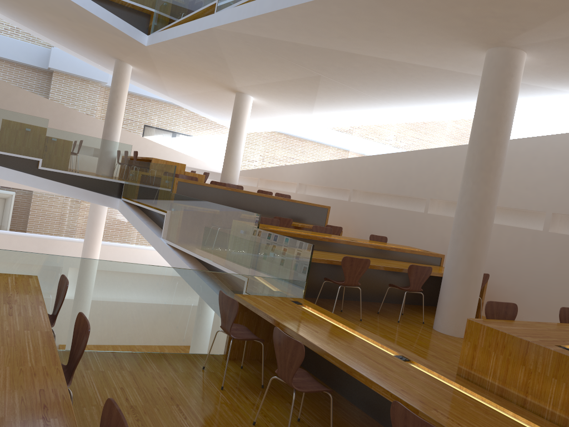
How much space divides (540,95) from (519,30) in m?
2.36

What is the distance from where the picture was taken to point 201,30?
25.7 feet

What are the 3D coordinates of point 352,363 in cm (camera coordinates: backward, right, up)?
(-307, 42, -94)

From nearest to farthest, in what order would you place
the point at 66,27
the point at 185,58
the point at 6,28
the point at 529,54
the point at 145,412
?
the point at 145,412, the point at 529,54, the point at 185,58, the point at 66,27, the point at 6,28

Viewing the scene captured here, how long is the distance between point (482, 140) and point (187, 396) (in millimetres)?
4089

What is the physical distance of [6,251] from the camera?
376cm

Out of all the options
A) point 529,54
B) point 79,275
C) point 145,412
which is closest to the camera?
point 145,412

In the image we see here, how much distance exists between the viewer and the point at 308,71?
844 cm

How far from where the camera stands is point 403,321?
5.83 meters

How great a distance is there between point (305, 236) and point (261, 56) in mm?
3687

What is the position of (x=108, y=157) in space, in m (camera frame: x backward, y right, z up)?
(-10.00, -3.58, 1.13)

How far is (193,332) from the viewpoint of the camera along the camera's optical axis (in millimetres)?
4466

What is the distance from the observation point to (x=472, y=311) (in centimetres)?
553

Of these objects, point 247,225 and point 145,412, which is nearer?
point 145,412

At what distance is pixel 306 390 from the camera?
10.2ft

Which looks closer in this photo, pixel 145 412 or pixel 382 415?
pixel 145 412

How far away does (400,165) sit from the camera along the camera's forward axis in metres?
9.31

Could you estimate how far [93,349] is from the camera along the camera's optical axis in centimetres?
411

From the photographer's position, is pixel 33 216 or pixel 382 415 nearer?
pixel 382 415

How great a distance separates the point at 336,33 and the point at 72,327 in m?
4.67

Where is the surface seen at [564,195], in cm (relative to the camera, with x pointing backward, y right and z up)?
(-653, 372, 24)

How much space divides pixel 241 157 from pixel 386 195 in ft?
12.3

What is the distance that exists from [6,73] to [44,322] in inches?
495
